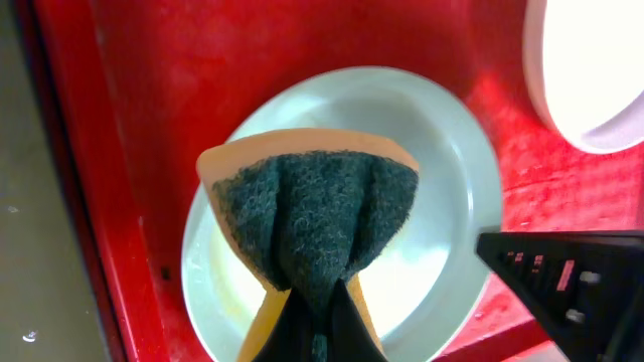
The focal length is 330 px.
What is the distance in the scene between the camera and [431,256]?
0.715ft

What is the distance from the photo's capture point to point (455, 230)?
219 millimetres

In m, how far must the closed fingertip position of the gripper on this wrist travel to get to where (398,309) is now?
0.14

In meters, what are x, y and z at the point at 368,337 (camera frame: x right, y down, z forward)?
(0.009, 0.030, 0.062)

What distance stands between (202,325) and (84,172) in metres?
0.09

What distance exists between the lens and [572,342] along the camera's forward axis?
0.16 m

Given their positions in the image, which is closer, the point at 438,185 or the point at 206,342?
the point at 206,342

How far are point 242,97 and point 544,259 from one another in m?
0.19

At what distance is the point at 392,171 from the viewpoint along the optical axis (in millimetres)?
99

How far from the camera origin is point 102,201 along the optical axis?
0.462 ft

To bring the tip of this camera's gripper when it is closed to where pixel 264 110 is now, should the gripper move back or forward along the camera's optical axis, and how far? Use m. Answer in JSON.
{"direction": "forward", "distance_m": 0.061}

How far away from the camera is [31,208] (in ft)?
0.44

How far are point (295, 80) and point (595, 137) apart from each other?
0.24 metres

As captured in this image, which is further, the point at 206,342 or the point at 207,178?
the point at 206,342

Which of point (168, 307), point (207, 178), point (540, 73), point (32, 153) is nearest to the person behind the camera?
point (207, 178)

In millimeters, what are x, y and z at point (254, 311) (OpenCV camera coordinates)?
(-38, 72, 180)

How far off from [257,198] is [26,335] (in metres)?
0.14

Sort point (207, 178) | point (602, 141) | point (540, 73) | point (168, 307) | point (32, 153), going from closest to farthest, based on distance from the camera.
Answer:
point (207, 178), point (32, 153), point (168, 307), point (540, 73), point (602, 141)

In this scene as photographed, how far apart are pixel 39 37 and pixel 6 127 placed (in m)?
0.04

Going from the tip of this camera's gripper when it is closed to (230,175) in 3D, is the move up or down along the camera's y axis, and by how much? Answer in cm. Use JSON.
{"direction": "up", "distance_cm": 3.5}

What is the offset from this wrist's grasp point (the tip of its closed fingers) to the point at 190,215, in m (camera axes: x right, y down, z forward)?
(-0.062, -0.018, 0.059)

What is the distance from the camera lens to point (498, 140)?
0.22 metres

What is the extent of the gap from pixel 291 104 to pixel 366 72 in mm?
42

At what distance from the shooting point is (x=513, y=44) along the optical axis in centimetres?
20.9

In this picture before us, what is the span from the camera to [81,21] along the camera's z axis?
0.13m

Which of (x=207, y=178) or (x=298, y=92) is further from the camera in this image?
(x=298, y=92)

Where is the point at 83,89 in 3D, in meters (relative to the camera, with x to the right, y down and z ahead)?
(-0.097, -0.037, 0.131)
